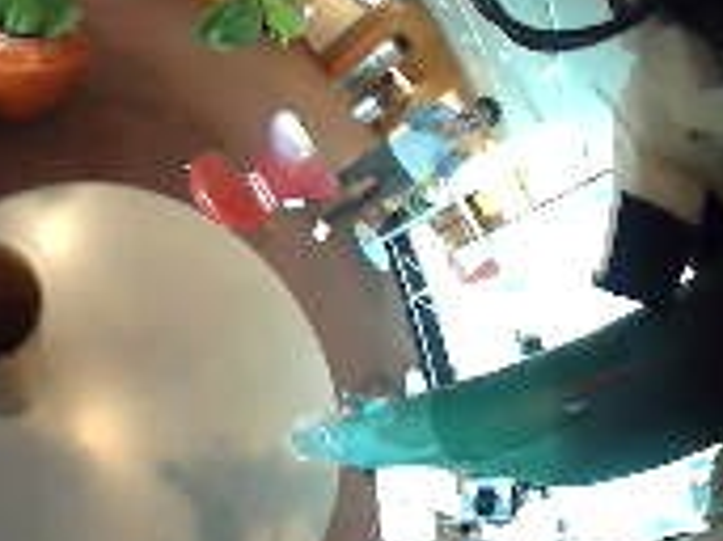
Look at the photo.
Prompt: Depth to pixel (82,137), please. Use feet. No need to be exact. Format: JSON
Response: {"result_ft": 4}

Prompt: camera distance: pixel (310,107) less than pixel (6,158)? Format: JSON
Response: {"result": false}

Prompt: Estimate the camera's range to pixel (264,365). Use feet. No need to be exact. Format: JSON
Response: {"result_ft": 2}

Prompt: Pixel (264,365) is how far from pixel (310,107)? Use feet. No need to be exact. Format: JSON
Response: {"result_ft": 16}

